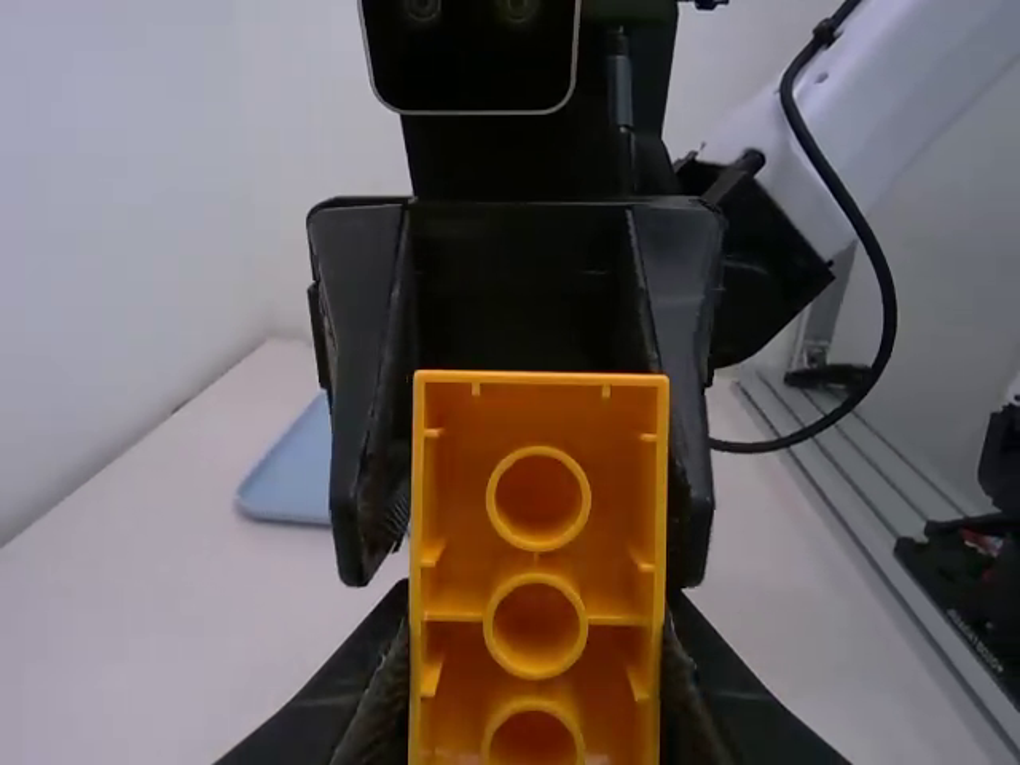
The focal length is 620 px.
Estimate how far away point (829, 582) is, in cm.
50.2
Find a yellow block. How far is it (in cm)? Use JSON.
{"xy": [539, 477], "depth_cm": 8.1}
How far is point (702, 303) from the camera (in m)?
0.113
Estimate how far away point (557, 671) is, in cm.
7.4
